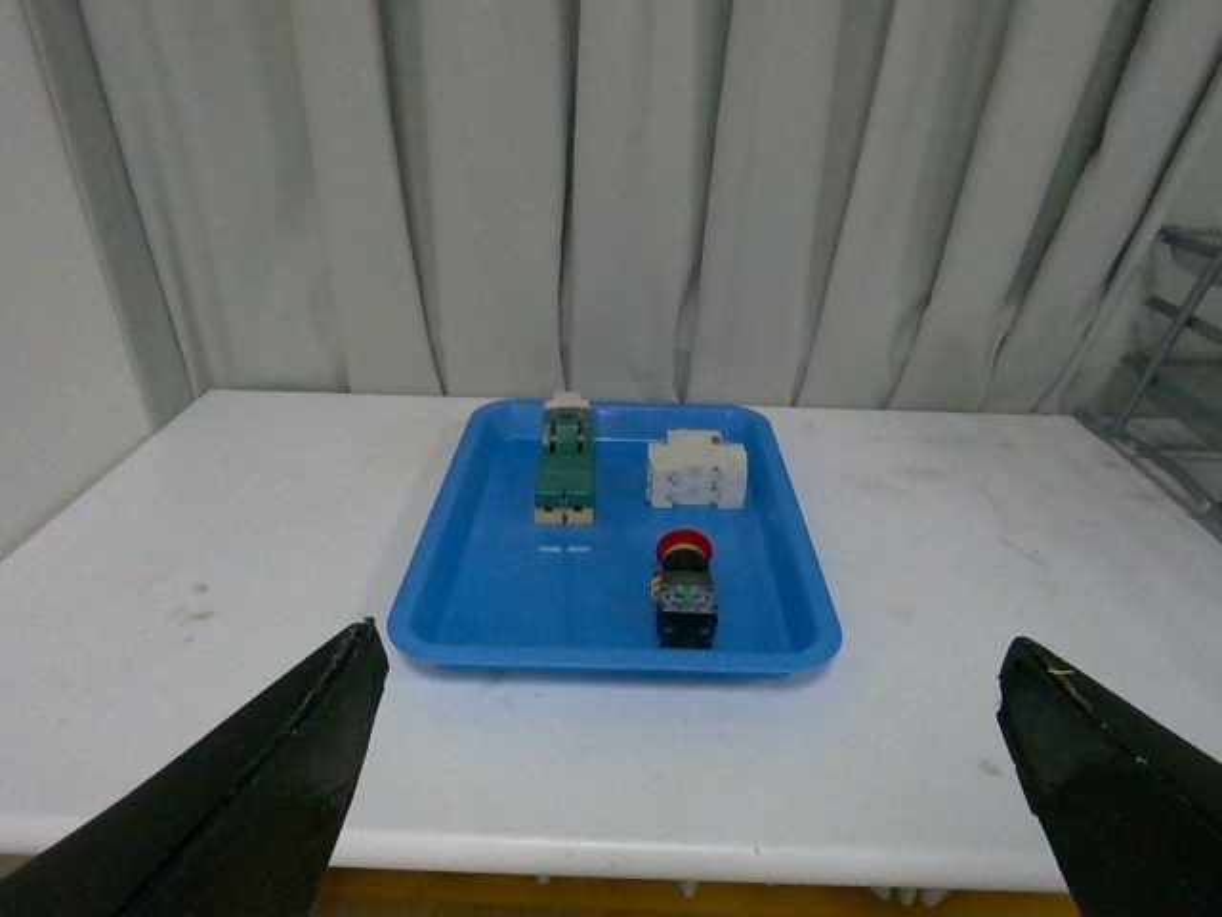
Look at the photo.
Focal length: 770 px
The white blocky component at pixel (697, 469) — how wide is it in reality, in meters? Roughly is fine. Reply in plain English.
The estimated width of the white blocky component at pixel (697, 469) is 0.07m.
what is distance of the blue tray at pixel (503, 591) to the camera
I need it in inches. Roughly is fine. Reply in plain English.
The blue tray at pixel (503, 591) sits 20in from the camera.
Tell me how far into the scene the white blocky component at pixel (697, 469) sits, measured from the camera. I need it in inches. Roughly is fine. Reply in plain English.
The range from the camera to the white blocky component at pixel (697, 469) is 23in.
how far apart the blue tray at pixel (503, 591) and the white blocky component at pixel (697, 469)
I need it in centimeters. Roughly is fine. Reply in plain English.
Measured point to point, the blue tray at pixel (503, 591) and the white blocky component at pixel (697, 469) are 18cm apart.
